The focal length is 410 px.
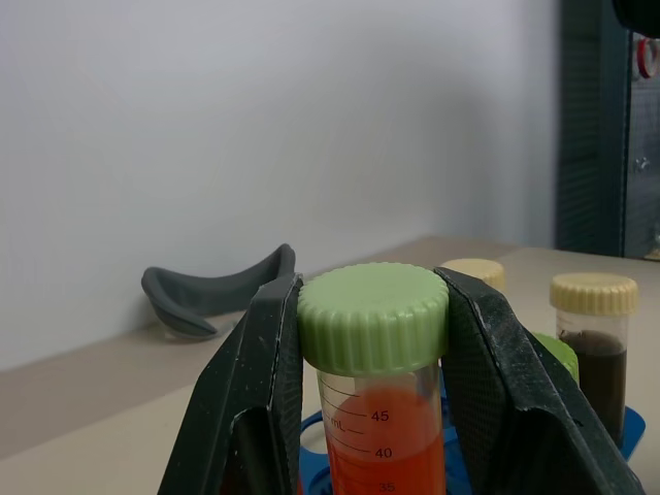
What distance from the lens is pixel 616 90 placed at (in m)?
1.016

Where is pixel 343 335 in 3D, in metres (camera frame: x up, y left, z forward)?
(-0.017, -0.003, 0.079)

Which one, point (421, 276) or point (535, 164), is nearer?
point (421, 276)

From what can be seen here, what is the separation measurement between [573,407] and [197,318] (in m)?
0.450

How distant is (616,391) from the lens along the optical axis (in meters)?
0.186

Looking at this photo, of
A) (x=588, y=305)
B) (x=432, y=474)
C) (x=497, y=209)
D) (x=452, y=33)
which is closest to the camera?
(x=432, y=474)

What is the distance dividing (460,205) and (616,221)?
550 mm

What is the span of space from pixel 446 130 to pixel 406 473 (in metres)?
0.811

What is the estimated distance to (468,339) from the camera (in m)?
0.075

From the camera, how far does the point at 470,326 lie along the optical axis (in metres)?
0.074

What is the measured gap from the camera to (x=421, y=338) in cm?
8.0

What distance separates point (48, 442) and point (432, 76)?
2.598 ft

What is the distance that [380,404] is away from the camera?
0.280ft

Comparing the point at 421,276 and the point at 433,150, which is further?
the point at 433,150

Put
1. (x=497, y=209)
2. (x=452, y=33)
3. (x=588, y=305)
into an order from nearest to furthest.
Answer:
(x=588, y=305) → (x=452, y=33) → (x=497, y=209)

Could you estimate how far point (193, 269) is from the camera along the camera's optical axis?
558 mm

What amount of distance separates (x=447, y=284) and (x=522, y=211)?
3.347ft

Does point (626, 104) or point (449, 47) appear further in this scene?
point (626, 104)

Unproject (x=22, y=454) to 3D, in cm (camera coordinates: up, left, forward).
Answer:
(-15.2, 22.9, 30.0)

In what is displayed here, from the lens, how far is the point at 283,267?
0.504m

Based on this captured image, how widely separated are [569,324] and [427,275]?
5.11 inches

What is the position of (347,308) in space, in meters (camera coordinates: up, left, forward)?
(-0.012, -0.003, 0.082)

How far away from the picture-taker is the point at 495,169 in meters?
0.916
